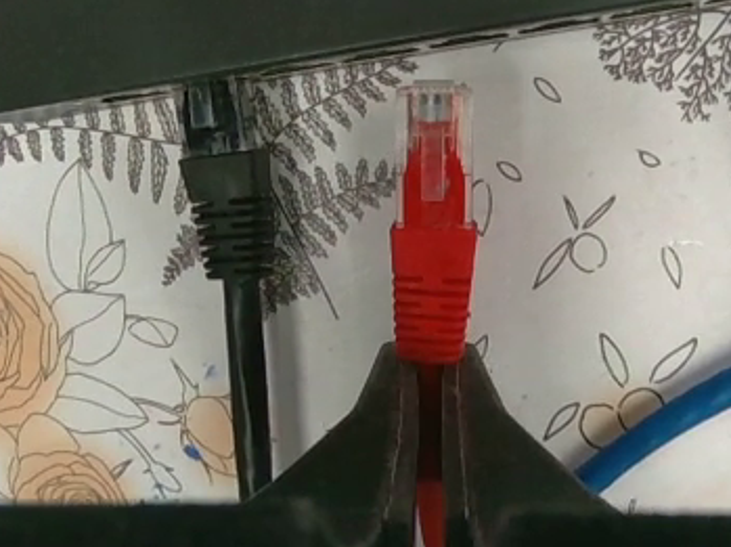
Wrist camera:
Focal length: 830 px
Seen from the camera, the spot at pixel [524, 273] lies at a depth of 0.15 m.
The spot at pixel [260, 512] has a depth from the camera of 0.04 m.
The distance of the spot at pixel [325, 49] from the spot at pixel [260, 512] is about 0.10 m.
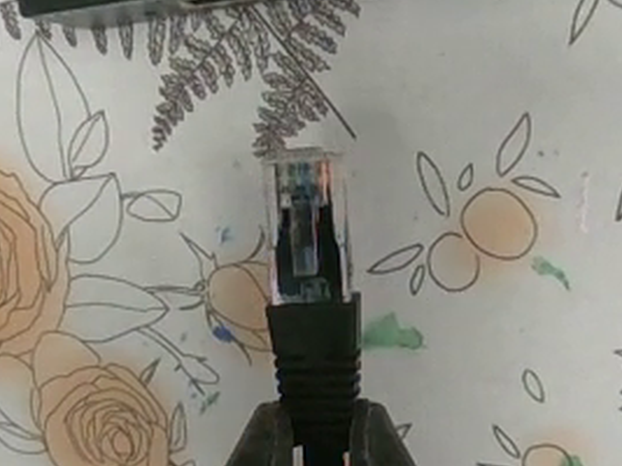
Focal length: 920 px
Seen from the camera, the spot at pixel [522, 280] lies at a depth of 0.15 m.
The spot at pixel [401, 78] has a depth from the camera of 0.15 m.
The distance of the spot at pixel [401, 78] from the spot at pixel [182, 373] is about 0.07 m.
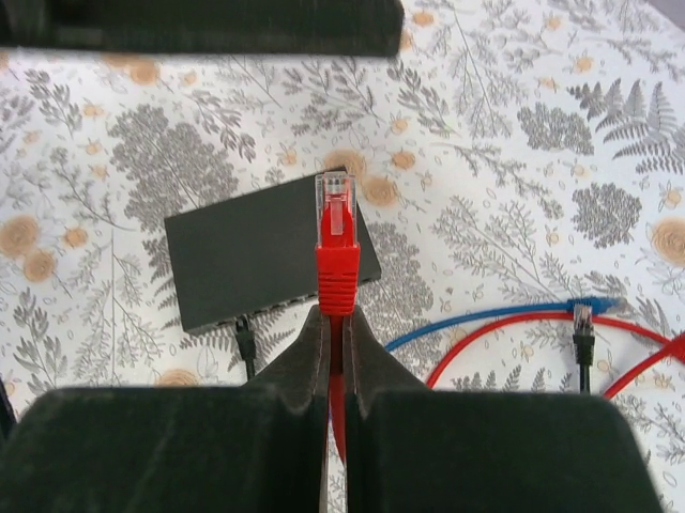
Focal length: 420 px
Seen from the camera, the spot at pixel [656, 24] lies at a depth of 0.42 m.
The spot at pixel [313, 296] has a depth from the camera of 0.34 m.
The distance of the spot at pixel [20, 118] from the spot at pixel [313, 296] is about 0.36 m.
